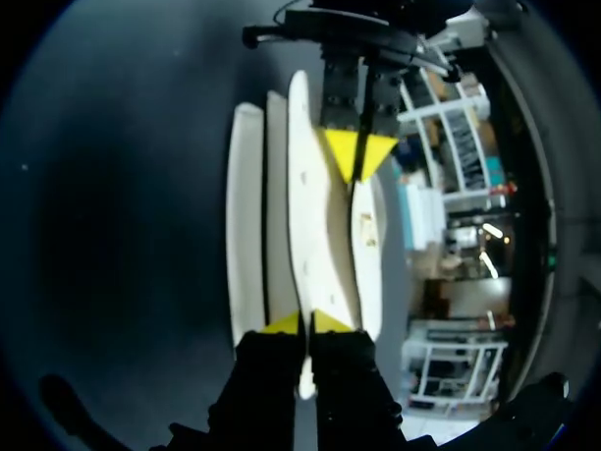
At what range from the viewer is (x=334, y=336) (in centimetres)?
7.5

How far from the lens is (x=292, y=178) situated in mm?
112

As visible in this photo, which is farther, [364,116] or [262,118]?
[262,118]

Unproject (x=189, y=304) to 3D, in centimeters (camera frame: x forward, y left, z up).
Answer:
(10.4, 6.6, -4.5)

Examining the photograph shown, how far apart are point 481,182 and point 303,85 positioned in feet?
8.923

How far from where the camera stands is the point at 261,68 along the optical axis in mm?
167

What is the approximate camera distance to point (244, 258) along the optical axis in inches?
5.16

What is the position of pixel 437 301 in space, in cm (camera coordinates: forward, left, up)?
(383.6, -314.5, -172.3)

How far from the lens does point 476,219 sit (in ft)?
6.859

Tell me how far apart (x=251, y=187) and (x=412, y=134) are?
3.156 metres

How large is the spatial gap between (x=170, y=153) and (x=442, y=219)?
1.734m

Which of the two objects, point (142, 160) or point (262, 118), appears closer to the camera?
point (142, 160)

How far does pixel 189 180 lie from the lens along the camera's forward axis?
11.4cm

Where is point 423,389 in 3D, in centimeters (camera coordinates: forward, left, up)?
(238.3, -219.7, -293.3)

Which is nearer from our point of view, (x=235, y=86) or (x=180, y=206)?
(x=180, y=206)

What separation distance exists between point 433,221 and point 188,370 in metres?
1.713

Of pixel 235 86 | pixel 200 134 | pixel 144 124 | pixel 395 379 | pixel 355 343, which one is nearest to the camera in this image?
pixel 355 343

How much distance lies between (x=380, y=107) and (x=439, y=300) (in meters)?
5.170

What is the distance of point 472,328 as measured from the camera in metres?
2.071

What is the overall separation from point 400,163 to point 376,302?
296.0 cm

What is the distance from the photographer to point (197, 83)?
0.117 metres

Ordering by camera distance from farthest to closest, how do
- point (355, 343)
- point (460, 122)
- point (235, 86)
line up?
1. point (460, 122)
2. point (235, 86)
3. point (355, 343)

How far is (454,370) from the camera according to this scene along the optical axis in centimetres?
217.4
